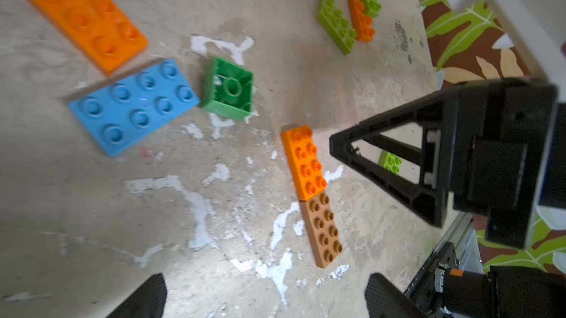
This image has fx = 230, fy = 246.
[request] I'd like the real length of the blue brick at (122, 111), please. Report lengths in millimetres. Tell me briefly.
[reply] around 63 millimeters
